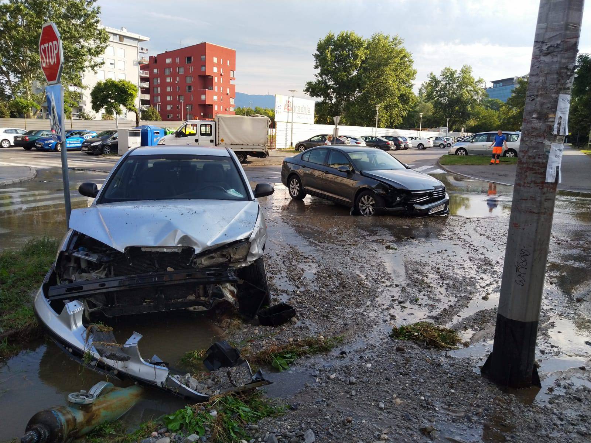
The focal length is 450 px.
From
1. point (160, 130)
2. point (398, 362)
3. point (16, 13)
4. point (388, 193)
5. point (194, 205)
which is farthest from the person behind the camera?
point (16, 13)

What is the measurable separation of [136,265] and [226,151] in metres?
2.73

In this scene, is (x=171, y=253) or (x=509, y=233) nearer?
(x=509, y=233)

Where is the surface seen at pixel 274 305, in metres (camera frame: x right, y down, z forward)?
(-0.22, 0.87, 4.75)

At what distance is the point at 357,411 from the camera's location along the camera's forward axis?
9.93 feet

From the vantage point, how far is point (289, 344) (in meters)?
3.97

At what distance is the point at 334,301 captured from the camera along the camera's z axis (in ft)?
16.7

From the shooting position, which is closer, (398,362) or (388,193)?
(398,362)

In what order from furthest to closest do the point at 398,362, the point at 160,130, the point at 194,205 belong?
the point at 160,130, the point at 194,205, the point at 398,362

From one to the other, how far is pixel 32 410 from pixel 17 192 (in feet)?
41.2

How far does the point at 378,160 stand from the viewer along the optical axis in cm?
1100

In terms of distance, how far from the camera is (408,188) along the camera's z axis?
9.67 meters

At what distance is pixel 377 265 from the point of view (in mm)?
6527

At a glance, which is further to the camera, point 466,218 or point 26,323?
point 466,218

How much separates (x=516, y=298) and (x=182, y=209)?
9.94 ft

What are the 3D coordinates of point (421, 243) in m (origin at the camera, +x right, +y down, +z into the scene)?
(2.16, 0.38, 7.80)

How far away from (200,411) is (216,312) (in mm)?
1734

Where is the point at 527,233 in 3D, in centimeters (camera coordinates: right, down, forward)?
(163, 9, 320)

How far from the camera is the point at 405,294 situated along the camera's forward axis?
214 inches

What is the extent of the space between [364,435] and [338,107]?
7197cm

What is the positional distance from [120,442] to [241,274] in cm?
201

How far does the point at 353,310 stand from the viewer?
4.88m

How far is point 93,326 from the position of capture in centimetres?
344
